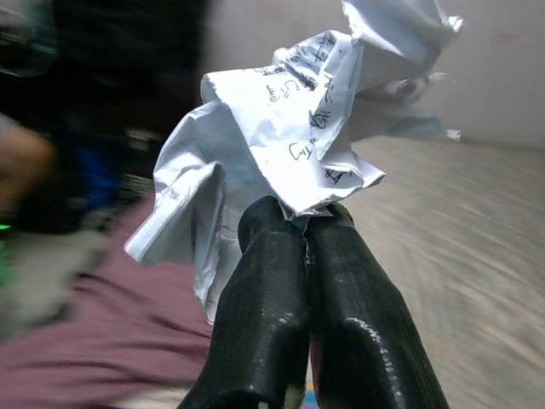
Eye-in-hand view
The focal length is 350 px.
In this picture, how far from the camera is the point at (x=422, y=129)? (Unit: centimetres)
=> 11.6 cm.
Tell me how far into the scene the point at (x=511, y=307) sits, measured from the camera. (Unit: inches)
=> 23.6 in.
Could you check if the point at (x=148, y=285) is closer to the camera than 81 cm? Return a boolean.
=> True
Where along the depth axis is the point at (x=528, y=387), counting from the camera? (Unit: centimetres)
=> 47.4 cm.
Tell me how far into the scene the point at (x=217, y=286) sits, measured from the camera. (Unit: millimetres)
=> 119 mm.
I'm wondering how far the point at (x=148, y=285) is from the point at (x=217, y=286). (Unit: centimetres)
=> 48.8 cm.
